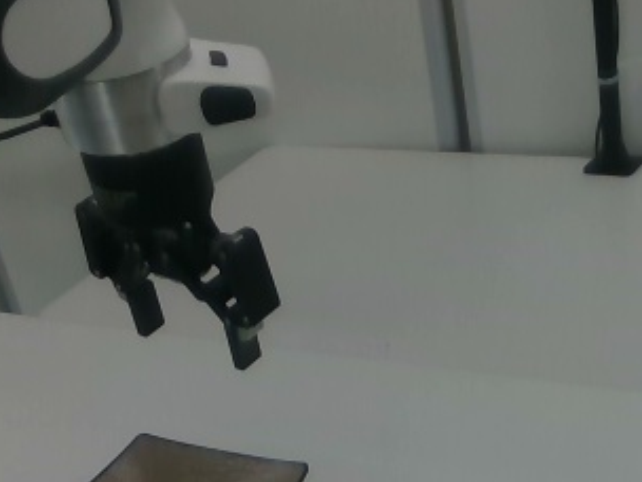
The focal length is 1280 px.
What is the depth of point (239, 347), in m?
0.864
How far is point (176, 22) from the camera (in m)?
0.755
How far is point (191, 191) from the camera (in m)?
0.801
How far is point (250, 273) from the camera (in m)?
0.819
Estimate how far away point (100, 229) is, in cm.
86.8
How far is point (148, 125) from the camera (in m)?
0.756
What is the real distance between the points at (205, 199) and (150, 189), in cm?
4.1
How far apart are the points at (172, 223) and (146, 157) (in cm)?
4.3
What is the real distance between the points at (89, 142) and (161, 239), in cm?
9.1
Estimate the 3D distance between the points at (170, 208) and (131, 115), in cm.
6.8
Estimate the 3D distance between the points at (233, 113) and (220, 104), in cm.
0.9
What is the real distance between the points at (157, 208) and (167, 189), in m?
0.014
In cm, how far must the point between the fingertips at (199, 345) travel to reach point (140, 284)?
5.9
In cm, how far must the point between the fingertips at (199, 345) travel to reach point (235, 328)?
6.0
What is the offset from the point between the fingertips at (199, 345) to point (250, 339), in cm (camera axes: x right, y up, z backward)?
4.2, 0.1, 4.4
